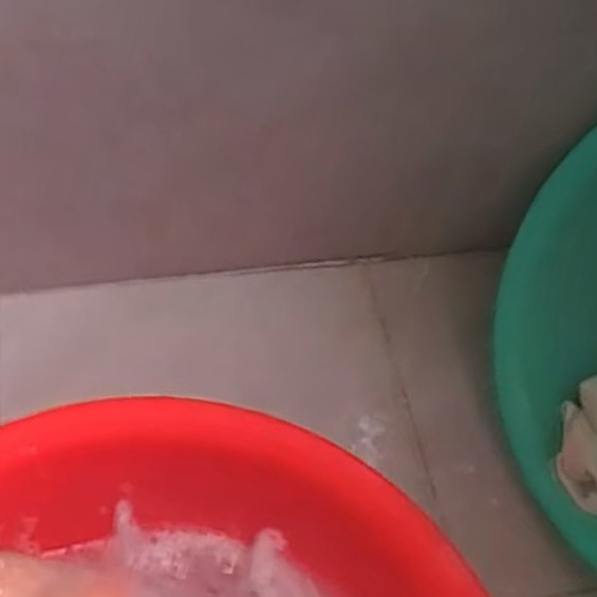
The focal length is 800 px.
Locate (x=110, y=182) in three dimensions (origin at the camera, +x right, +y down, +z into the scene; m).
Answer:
(-0.127, -0.078, 0.541)

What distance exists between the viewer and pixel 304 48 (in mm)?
464

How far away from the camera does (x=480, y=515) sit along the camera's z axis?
1.864 feet

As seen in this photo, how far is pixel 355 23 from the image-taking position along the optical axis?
448 millimetres

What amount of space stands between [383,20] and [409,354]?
27.5 centimetres

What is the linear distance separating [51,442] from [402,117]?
0.288 metres

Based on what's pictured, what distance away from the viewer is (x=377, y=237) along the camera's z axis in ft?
2.095

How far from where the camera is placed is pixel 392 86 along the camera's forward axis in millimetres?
487

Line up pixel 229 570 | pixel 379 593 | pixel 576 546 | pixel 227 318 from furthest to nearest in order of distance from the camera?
pixel 227 318 > pixel 576 546 > pixel 229 570 > pixel 379 593

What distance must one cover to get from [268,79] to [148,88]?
7.3 centimetres

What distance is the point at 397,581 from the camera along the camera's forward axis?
0.428m

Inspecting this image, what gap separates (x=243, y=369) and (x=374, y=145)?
0.203 metres

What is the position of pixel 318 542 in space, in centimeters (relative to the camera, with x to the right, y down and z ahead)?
(1.1, 13.9, 45.4)

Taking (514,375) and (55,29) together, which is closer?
(55,29)

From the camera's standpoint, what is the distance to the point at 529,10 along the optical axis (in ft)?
1.529

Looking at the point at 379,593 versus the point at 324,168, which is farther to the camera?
the point at 324,168

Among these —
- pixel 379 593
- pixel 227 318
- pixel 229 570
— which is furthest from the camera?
pixel 227 318

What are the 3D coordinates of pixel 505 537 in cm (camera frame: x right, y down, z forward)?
(14.4, 16.6, 56.1)

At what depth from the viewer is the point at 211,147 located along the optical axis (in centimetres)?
53.3

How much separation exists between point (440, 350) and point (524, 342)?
0.071m

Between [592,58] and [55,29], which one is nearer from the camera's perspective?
[55,29]

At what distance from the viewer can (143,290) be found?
641mm

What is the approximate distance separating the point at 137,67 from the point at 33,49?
0.059 m
